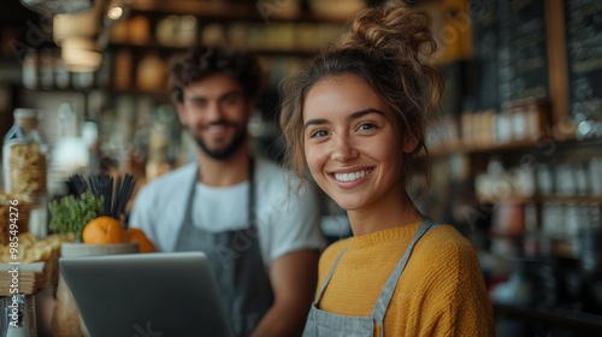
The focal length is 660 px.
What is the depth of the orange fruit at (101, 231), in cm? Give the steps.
Edges: (82, 233), (124, 231)
Physical size ≈ 8.5 cm
Size in pixels = √((124 - 82)² + (233 - 231)²) = 42 px
Depth = focal length × physical size / size in pixels = 660 × 8.5 / 42 = 133.6 cm
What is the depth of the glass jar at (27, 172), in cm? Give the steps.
Edges: (31, 108), (30, 231)
Physical size ≈ 26.4 cm
Size in pixels = √((31 - 30)² + (231 - 108)²) = 123 px
Depth = focal length × physical size / size in pixels = 660 × 26.4 / 123 = 141.7 cm
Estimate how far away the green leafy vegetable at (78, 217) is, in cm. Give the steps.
Edges: (49, 210), (103, 210)
Physical size ≈ 11.4 cm
Size in pixels = 103 - 49 = 54 px
Depth = focal length × physical size / size in pixels = 660 × 11.4 / 54 = 139.3 cm
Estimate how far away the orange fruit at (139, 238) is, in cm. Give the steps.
Edges: (127, 228), (151, 252)
Physical size ≈ 7.8 cm
Size in pixels = √((151 - 127)² + (252 - 228)²) = 34 px
Depth = focal length × physical size / size in pixels = 660 × 7.8 / 34 = 151.4 cm
